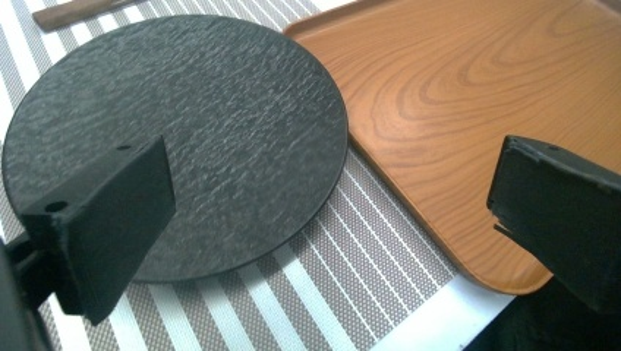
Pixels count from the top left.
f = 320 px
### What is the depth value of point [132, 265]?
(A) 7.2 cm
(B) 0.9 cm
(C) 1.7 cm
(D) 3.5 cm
A

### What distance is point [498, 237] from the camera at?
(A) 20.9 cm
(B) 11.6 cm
A

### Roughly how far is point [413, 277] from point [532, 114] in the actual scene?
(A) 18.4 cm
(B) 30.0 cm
A

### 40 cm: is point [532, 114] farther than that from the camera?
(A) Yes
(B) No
B

